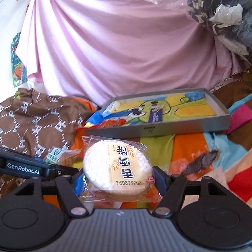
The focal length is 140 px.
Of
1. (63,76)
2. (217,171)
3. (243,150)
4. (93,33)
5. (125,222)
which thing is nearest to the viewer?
(125,222)

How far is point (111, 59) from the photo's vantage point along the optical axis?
0.522m

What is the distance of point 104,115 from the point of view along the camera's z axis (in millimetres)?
456

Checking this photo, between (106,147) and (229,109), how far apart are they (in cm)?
32.8

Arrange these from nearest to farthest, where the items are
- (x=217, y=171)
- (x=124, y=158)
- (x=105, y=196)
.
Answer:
(x=105, y=196), (x=124, y=158), (x=217, y=171)

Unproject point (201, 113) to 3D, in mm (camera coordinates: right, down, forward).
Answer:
(203, -37, 350)

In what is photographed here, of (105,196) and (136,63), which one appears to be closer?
(105,196)

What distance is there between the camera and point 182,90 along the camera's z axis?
1.563ft

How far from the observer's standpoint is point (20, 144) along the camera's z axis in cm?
32.7

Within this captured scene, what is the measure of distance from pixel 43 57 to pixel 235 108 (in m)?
0.753

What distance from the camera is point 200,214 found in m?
0.047

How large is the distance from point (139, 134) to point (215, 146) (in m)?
0.162

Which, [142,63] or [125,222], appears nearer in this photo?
[125,222]

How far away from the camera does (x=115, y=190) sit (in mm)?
98

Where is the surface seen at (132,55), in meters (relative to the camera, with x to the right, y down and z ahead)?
(0.027, -0.270, 0.501)

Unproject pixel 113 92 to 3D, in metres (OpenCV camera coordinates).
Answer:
(-0.049, -0.133, 0.550)

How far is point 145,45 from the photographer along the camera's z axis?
0.495 m

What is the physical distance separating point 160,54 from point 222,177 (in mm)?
468

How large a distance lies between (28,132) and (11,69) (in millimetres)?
744

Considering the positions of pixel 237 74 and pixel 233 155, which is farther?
pixel 237 74

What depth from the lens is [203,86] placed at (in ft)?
1.521

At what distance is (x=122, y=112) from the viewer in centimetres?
48.1

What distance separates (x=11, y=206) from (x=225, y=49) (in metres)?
0.686
